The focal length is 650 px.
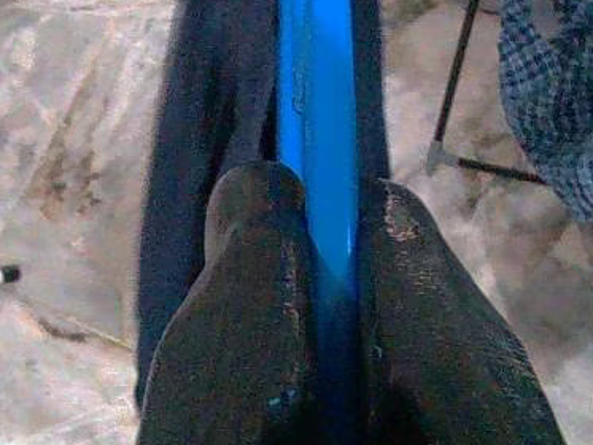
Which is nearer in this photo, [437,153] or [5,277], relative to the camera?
[5,277]

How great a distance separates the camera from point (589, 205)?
742 millimetres

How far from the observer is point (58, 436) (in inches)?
32.98

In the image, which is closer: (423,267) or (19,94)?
(423,267)

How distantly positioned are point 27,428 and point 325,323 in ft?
2.884

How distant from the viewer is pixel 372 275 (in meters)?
0.072

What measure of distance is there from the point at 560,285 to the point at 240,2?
1.090 metres

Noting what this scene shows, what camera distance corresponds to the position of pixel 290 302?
67 millimetres

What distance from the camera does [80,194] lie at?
1124 mm

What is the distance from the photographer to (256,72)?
0.123m

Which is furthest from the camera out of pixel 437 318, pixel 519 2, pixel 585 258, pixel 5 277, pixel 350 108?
pixel 585 258

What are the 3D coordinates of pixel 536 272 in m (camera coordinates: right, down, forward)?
(0.408, 0.083, 1.121)

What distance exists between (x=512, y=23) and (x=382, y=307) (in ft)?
2.645

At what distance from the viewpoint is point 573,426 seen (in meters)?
0.929

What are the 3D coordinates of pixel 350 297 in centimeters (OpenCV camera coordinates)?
(0.6, 0.9, 7.7)

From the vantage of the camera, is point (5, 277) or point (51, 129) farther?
point (51, 129)

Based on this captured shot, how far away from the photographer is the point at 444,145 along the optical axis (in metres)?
1.329

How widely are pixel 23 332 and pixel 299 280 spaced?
0.956m

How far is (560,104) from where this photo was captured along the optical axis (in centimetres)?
74.5

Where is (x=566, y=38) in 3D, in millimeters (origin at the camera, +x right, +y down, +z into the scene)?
(301, -205, 711)

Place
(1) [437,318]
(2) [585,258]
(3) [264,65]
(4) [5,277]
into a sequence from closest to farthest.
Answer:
(1) [437,318] < (3) [264,65] < (4) [5,277] < (2) [585,258]

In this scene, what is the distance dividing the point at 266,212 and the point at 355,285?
1.4 centimetres
